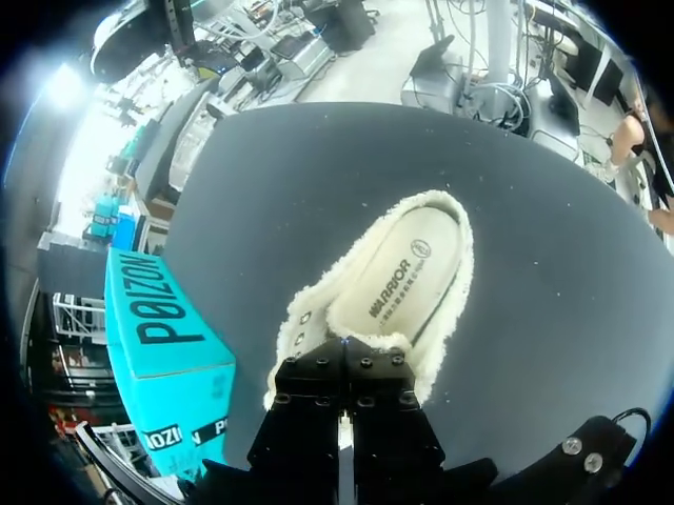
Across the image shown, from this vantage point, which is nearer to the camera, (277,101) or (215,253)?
(215,253)

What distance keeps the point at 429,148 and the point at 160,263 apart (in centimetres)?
56.6

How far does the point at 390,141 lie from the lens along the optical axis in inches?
8.44

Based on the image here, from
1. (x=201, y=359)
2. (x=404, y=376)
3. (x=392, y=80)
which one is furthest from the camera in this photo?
(x=392, y=80)

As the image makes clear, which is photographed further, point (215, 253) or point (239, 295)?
point (215, 253)

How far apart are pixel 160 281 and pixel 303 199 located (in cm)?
33.8

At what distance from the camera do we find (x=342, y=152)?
0.237 meters

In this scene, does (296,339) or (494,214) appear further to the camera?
(494,214)

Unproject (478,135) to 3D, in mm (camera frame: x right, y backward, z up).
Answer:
(141, -175, 130)

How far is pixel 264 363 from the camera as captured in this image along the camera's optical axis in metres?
0.241

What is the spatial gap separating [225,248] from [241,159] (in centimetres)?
15.7

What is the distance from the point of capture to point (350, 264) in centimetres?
13.6

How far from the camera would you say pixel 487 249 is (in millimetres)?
163

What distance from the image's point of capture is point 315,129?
0.262 m

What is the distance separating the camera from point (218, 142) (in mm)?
385

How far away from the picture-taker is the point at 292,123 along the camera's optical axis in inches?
11.25

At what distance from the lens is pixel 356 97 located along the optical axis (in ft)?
3.909

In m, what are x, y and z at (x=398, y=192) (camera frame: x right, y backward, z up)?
(0.053, -0.203, 0.065)

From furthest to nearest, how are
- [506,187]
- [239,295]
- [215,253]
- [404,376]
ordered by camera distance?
[215,253], [239,295], [506,187], [404,376]

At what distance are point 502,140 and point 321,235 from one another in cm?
22.4

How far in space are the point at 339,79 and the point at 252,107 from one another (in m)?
0.853

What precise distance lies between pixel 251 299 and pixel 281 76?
2.153 metres

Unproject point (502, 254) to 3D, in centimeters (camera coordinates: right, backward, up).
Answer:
(13.7, -15.6, 0.5)
